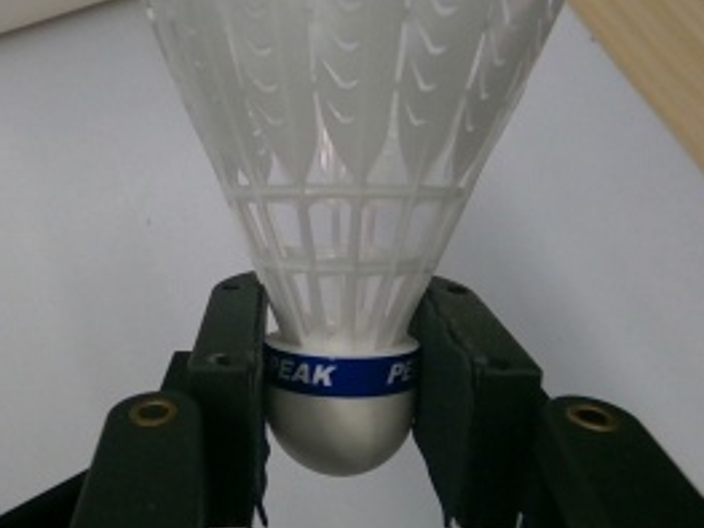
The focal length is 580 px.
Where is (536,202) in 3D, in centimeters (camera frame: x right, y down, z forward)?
(8.4, -2.8, 28.0)

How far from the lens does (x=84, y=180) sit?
10.00 inches

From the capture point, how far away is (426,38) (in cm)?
7.1

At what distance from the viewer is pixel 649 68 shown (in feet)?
1.140

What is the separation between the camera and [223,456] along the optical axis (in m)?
0.073

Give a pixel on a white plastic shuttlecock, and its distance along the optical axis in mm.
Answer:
(357, 156), 75 mm

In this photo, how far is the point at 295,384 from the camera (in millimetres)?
86

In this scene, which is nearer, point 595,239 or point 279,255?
point 279,255

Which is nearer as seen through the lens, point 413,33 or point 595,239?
point 413,33

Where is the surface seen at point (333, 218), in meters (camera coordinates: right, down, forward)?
(-0.003, -0.006, 0.079)

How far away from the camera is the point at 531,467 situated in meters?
0.076

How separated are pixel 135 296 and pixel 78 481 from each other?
7.20 inches

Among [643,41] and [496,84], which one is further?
[643,41]

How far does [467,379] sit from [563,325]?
0.198 m

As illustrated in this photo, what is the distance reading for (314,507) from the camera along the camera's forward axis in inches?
8.46

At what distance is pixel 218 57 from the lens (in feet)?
0.239

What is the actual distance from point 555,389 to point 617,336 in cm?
3.8
